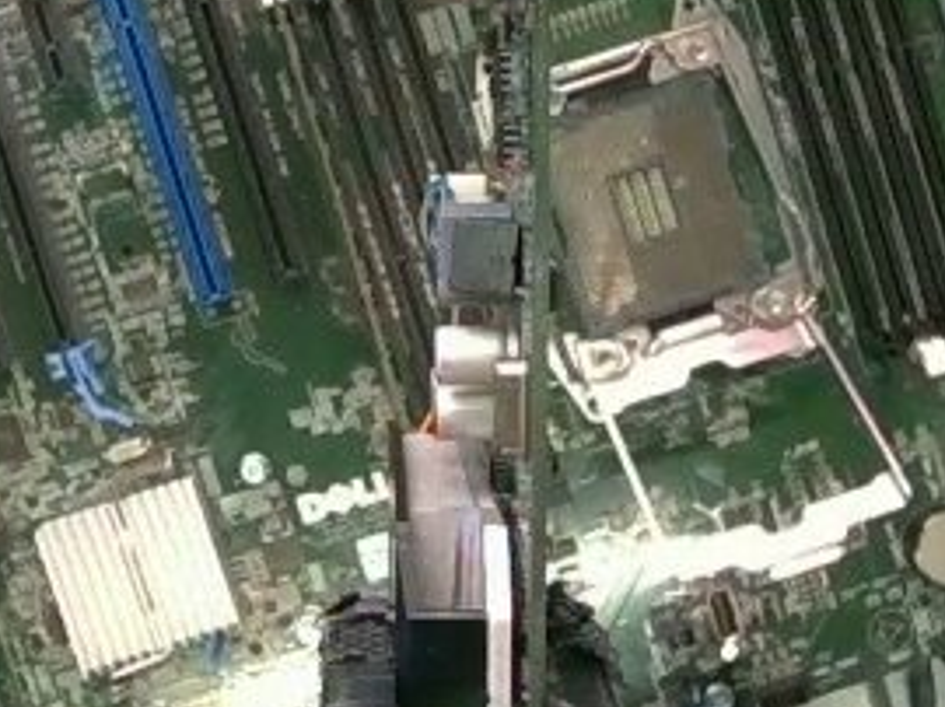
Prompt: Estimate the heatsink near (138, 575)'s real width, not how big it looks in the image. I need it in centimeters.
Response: 4.5

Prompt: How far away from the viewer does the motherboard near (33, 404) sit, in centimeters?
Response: 36.4

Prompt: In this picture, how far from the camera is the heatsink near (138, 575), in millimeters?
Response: 359

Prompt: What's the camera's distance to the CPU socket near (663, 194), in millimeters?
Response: 366

